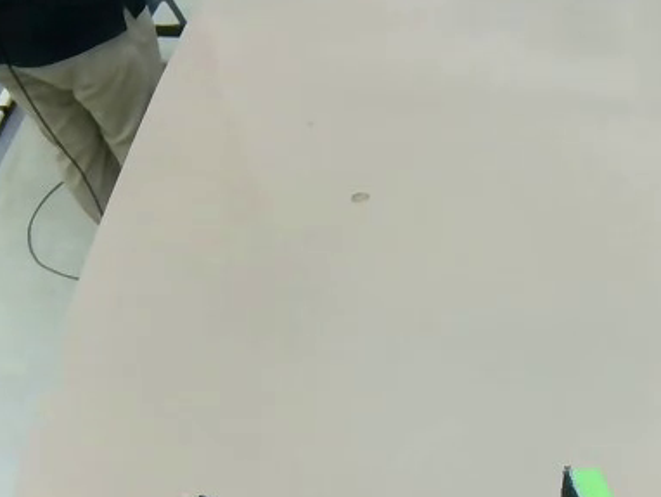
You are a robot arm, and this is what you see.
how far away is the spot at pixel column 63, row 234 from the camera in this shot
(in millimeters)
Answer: Depth: 1684 millimeters.
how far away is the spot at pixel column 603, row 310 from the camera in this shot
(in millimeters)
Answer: Depth: 487 millimeters.
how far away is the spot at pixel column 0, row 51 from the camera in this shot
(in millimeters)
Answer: Depth: 855 millimeters.
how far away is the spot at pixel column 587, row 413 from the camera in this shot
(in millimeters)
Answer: Depth: 451 millimeters.
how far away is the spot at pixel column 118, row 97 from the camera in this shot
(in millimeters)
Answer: Depth: 1013 millimeters.
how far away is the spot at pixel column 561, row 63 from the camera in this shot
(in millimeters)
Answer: Depth: 611 millimeters.
